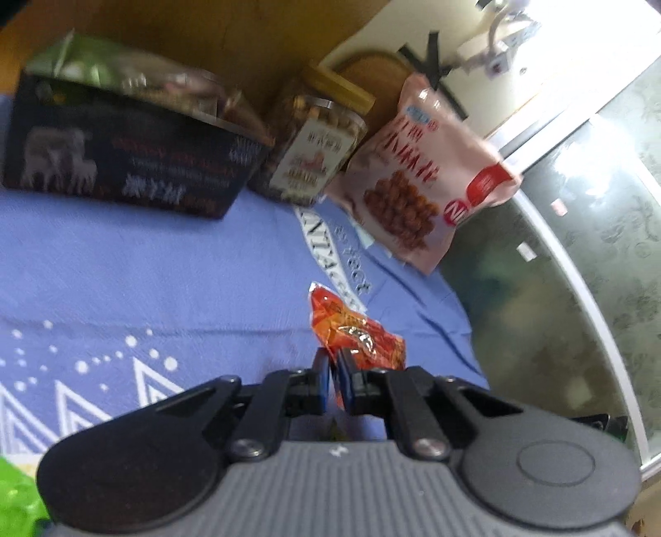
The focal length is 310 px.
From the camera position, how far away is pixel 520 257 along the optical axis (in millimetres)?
520

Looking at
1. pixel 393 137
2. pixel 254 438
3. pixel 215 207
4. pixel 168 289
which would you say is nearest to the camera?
pixel 254 438

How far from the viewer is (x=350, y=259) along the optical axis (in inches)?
13.48

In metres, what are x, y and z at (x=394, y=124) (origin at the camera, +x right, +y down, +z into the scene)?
(0.076, -0.215, 0.372)

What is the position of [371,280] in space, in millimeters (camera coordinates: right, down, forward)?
(37, -4, 350)

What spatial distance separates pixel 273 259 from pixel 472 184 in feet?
1.00

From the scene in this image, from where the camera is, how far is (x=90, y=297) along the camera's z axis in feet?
0.41

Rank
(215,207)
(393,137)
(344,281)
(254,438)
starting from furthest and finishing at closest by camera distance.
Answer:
(393,137), (344,281), (215,207), (254,438)

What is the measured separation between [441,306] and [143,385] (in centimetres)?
42.2

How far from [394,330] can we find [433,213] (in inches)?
7.15

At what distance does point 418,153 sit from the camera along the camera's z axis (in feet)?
1.22

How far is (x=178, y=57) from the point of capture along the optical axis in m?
0.22

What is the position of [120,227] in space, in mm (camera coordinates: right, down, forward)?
(-145, -38, 164)

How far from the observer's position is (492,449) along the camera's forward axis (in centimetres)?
5.4

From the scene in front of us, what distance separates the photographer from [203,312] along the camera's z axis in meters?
0.18

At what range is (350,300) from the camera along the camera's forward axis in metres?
0.30

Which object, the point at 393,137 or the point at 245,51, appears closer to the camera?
the point at 245,51

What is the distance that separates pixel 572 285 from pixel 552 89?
419mm

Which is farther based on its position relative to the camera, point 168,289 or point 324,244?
point 324,244

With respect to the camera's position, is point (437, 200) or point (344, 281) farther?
point (437, 200)

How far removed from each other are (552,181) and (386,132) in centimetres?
36.8

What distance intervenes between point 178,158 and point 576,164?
25.66 inches

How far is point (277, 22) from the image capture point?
0.23 meters
